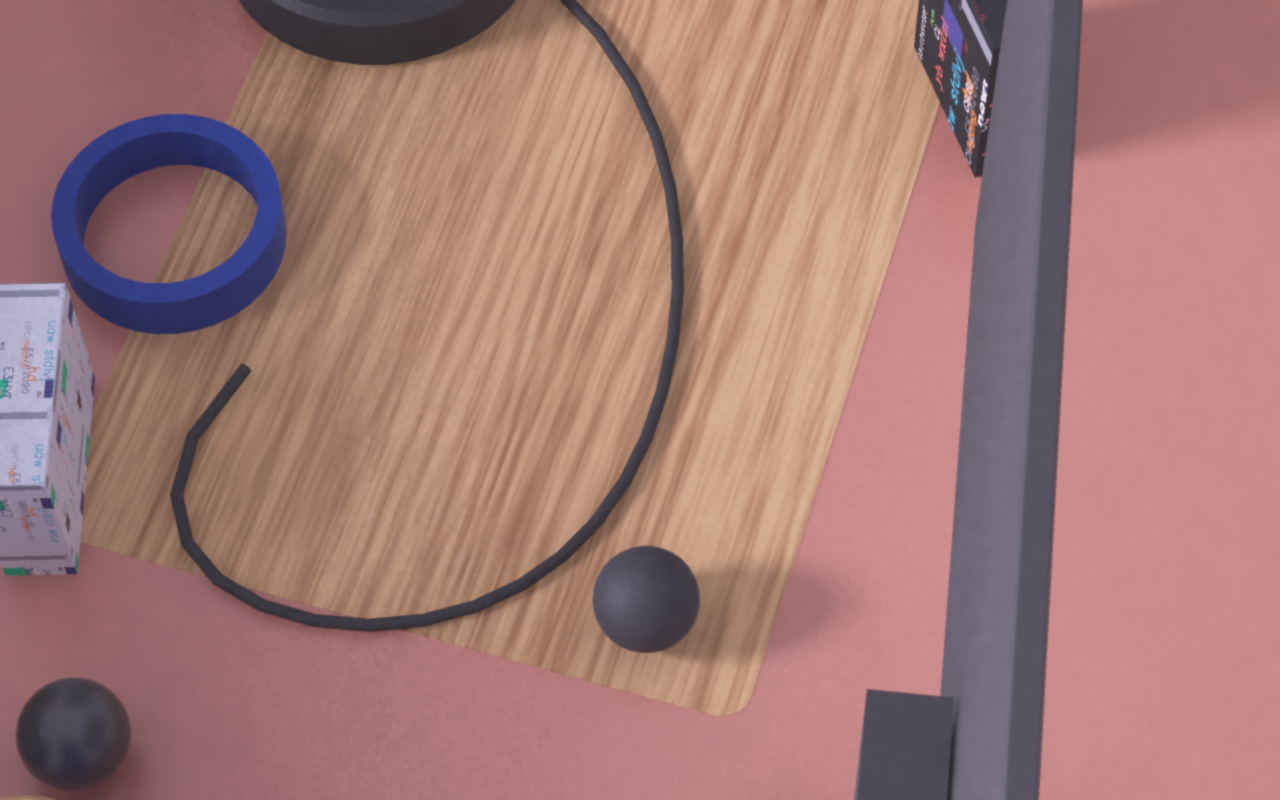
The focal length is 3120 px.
is the spot at (23,561) nearer to camera compared to the spot at (1074,86)
=> no
From the camera, how far is the ball @ (73,734)? Round it.
=> 115 cm
What's the distance from my viewpoint to the spot at (91,680)? Round it.
=> 117 cm
Is the spot at (1273,572) less than 300 cm from the camera?
=> yes
